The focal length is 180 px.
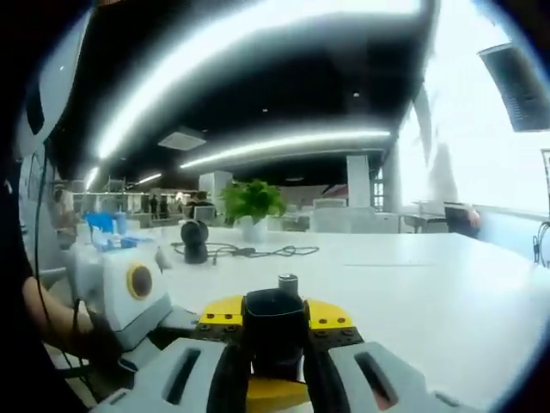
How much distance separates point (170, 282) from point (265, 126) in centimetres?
355.6

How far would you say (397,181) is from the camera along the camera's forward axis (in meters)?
3.688

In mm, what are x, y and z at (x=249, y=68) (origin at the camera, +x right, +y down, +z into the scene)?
(-424, -1831, 1754)

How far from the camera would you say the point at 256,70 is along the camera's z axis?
1807 millimetres

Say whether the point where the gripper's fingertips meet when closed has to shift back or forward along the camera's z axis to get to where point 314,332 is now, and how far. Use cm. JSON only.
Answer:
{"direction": "back", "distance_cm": 5.9}

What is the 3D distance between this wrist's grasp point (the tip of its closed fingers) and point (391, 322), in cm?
20.0

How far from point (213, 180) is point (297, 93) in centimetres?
305.6

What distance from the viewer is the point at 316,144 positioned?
4.244 meters

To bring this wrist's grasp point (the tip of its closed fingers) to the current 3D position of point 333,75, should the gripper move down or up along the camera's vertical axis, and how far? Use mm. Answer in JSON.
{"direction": "up", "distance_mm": 1933}

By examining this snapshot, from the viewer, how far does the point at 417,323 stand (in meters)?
0.175

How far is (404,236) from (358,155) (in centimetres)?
459.7

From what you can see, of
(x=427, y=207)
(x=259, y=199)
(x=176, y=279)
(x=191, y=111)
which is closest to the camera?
(x=176, y=279)

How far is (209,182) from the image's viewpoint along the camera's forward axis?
4.470 meters

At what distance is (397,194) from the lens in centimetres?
366.9

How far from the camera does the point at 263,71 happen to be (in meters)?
1.847

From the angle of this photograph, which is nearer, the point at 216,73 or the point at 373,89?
the point at 216,73

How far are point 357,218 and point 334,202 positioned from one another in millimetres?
839

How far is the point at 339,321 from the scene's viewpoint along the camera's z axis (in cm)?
7.8

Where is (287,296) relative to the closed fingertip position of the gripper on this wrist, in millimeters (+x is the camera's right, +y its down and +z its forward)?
(-9, -9, -34)

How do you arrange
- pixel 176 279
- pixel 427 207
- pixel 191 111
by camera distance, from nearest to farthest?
1. pixel 176 279
2. pixel 427 207
3. pixel 191 111

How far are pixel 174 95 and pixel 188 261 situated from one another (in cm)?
272.7

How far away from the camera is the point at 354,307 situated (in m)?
0.266

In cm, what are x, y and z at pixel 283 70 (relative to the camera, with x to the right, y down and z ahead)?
(0.2, -184.7, 183.6)

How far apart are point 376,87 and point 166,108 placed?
11.113 feet

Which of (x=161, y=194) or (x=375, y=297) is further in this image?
(x=161, y=194)

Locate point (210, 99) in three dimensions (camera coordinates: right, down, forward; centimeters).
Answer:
(-113.7, -176.3, 227.8)

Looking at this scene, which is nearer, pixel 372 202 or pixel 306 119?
pixel 306 119
